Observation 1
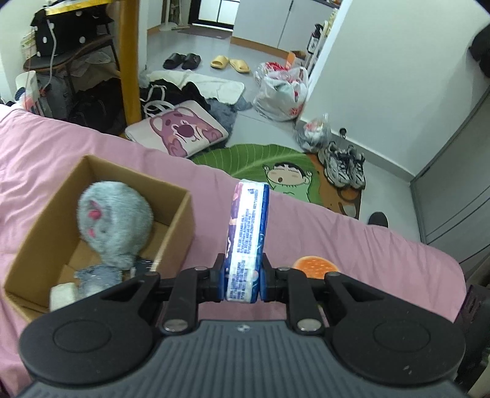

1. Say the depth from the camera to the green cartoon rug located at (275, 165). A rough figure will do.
42 inches
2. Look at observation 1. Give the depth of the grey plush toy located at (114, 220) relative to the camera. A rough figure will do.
8 inches
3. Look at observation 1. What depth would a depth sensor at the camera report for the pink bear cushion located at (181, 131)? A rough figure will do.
36 inches
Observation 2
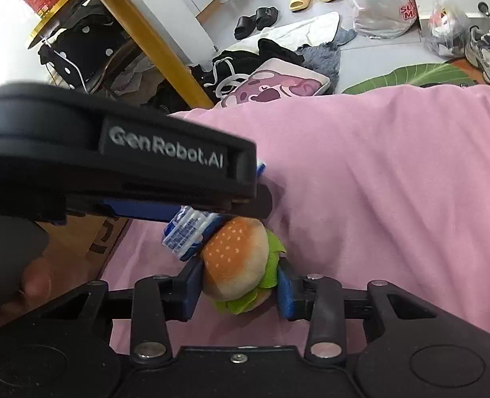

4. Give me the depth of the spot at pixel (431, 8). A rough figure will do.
29 inches
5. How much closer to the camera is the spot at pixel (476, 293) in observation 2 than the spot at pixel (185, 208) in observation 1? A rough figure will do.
5 inches
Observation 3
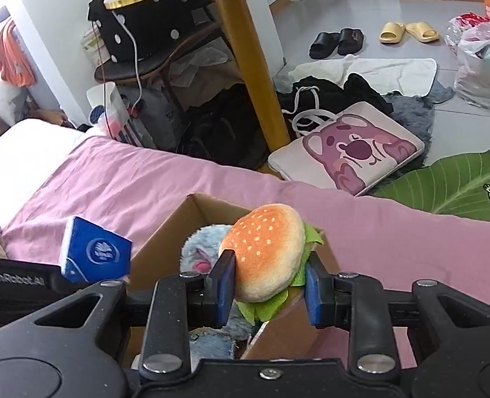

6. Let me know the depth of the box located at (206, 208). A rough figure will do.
14 inches
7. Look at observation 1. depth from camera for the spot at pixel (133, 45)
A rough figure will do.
24 inches
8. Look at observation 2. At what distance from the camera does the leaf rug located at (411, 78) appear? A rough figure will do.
30 inches
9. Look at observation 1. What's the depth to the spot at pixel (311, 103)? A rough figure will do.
44 inches
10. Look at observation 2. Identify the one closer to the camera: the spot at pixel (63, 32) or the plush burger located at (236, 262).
the plush burger located at (236, 262)
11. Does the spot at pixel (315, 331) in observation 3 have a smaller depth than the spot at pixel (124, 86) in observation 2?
yes
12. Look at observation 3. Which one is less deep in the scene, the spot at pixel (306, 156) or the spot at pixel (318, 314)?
the spot at pixel (318, 314)
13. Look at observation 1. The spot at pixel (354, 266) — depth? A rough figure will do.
13 inches
